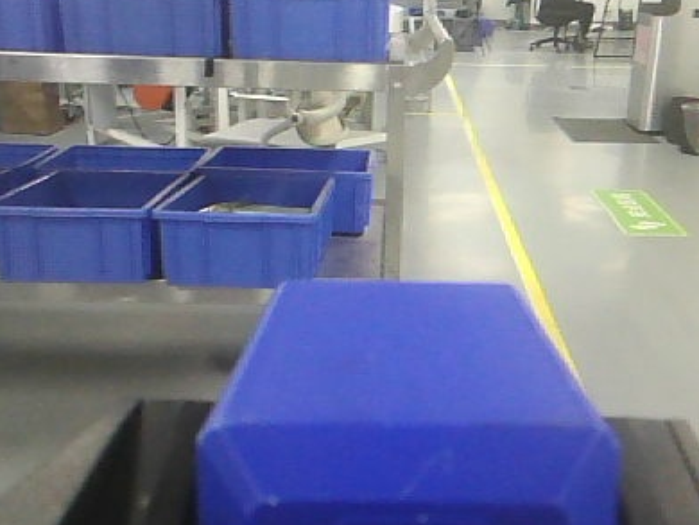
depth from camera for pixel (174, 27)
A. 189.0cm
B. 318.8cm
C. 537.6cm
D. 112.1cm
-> A.
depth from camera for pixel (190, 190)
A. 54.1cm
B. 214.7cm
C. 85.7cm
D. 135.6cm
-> B.
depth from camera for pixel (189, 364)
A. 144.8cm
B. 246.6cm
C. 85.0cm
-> B.
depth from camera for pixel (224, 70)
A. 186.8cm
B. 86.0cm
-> A.
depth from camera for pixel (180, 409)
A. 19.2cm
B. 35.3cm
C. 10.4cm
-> C.
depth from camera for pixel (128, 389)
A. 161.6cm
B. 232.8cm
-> B.
